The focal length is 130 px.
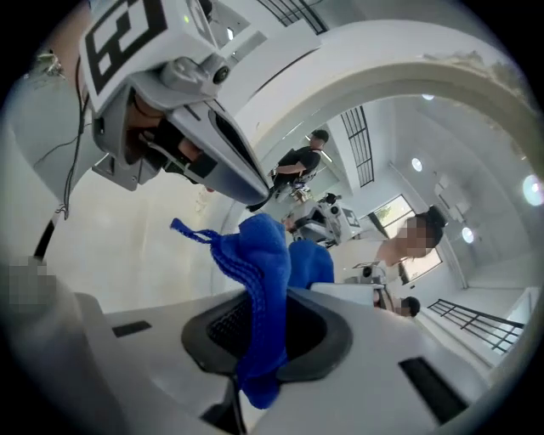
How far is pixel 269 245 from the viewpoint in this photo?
0.095 meters

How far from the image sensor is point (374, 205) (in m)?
5.070

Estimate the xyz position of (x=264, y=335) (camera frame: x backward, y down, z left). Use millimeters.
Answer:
(-68, 76, 5)

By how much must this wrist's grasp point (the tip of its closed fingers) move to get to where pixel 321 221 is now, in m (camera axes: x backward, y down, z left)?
(-0.161, -0.052, -0.115)

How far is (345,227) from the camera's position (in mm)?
250

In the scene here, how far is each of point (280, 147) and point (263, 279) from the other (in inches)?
9.56

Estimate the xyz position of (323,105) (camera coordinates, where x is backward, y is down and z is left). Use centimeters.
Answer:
(-17.8, -21.0, -9.4)

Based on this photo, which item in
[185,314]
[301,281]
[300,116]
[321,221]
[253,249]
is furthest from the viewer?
[321,221]

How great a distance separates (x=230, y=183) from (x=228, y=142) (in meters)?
0.032

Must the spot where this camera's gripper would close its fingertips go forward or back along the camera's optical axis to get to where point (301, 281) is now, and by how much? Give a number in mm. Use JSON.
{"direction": "forward", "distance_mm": 37}

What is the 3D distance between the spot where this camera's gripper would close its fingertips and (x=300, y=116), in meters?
0.269

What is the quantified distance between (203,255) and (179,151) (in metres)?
0.251

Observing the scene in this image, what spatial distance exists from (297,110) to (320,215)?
213mm

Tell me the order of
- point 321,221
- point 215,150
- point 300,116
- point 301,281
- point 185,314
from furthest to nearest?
point 321,221
point 300,116
point 301,281
point 215,150
point 185,314

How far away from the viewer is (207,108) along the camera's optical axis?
7.3 cm

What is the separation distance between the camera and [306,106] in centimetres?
18.2

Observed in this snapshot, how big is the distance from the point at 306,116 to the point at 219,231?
28.9cm

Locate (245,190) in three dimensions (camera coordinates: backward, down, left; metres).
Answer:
(-0.103, -0.025, 0.022)

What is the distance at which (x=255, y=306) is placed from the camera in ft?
0.259

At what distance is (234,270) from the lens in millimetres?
93

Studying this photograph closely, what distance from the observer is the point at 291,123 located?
0.206 metres

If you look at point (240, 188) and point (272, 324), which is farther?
point (240, 188)

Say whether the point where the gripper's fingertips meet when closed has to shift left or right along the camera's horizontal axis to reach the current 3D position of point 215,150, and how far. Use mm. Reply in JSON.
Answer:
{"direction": "left", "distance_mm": 27}

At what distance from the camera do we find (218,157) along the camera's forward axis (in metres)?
0.072

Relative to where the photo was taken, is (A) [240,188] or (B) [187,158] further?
(A) [240,188]

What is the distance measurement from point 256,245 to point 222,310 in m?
0.049
